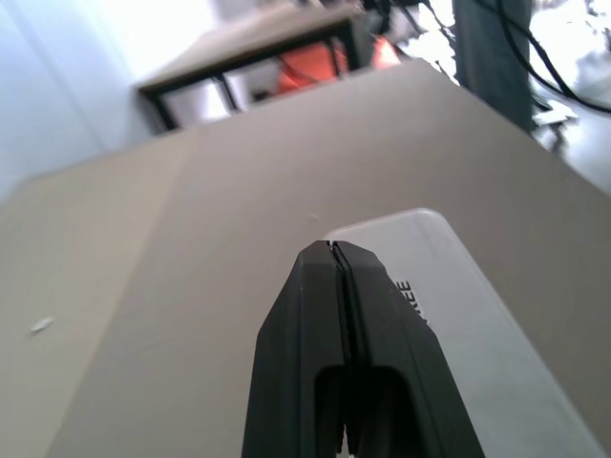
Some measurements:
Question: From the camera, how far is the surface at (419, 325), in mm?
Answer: 69mm

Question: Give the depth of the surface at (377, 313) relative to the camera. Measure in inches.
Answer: 2.6in

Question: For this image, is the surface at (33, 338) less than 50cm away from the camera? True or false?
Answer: true

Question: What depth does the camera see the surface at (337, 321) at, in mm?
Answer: 65mm

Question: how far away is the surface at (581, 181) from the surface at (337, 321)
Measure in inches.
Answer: 11.6in

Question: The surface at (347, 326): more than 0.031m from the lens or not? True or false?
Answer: true

